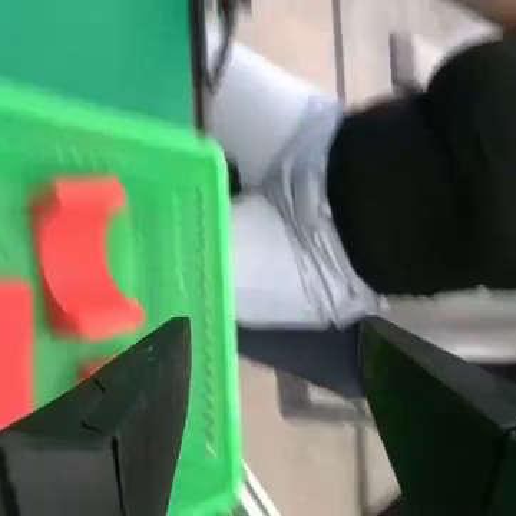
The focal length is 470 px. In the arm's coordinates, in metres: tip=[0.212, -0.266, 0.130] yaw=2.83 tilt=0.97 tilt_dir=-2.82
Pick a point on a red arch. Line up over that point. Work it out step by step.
Red arch: pixel (82, 254)
Going straight down, the gripper lands at: (60, 341)
Gap right in the image ≈ 0.008 m
Gap up in the image ≈ 0.034 m
Image right, in the arm's axes = (cos(yaw), sin(yaw)) = (cos(2.83), sin(2.83)) = (-0.952, 0.307)
Image up, in the arm's axes = (-sin(yaw), cos(yaw)) = (-0.307, -0.952)
Move = gap right · image right + gap up · image up = 0.008 · (-0.952, 0.307) + 0.034 · (-0.307, -0.952) = (-0.018, -0.030) m
Target = tip + move = (0.212, -0.266) + (-0.018, -0.030) = (0.194, -0.296) m
Length of the move = √((-0.018)² + (-0.030)²) = 0.035 m
Lined up to begin with (within 0.02 m)? 0.035 ≥ 0.02, so no
